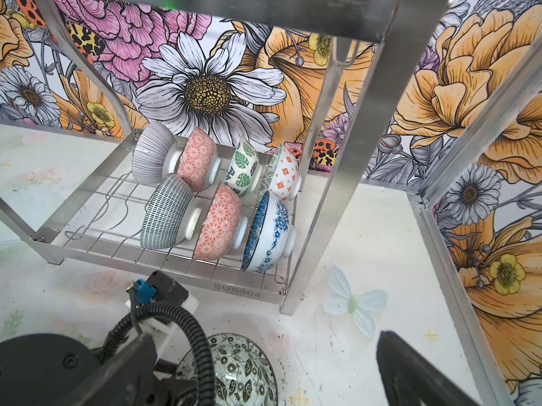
* **front-most of the surface at 157,318, the surface at 253,134:** surface at 157,318
* **the surface at 26,41 z distance from camera (cm):** 47
* **depth of the surface at 150,240 (cm):** 30
